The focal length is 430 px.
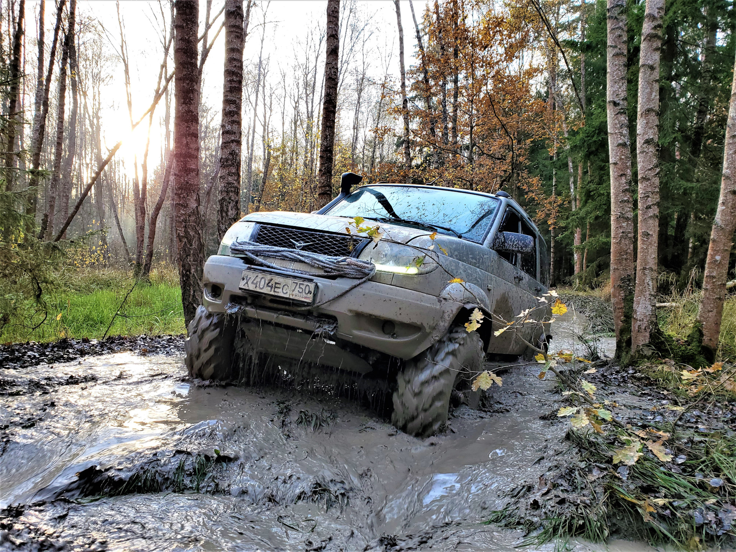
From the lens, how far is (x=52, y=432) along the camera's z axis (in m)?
2.59

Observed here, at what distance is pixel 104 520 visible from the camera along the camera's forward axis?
1.79 meters

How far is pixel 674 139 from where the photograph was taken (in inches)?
456

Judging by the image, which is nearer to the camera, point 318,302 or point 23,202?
point 318,302

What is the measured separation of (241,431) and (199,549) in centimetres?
97

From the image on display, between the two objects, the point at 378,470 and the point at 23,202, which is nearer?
the point at 378,470

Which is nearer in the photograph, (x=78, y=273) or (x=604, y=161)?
(x=78, y=273)

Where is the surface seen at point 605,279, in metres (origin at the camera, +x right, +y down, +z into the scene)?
(8.77, 0.13, 15.74)

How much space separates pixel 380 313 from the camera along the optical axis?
259 centimetres

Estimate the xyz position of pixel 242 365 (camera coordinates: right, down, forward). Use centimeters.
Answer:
(-99, 71, 338)

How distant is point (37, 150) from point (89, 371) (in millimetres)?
6575

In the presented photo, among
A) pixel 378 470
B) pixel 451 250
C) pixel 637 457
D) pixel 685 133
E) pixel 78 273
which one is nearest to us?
pixel 637 457

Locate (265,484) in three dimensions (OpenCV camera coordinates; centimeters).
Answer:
(-54, 109, 224)

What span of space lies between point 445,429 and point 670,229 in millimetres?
13712

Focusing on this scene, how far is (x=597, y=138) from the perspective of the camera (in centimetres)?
1255

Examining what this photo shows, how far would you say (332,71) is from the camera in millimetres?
8062

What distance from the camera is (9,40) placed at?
8.57 metres

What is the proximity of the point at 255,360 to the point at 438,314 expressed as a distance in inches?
58.9

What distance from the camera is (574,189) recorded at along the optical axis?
1875 centimetres

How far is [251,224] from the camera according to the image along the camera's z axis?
311 cm

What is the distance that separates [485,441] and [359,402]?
37.3 inches

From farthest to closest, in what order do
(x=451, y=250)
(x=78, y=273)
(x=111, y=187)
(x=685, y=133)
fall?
(x=111, y=187)
(x=685, y=133)
(x=78, y=273)
(x=451, y=250)

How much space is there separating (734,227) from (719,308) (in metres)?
0.89
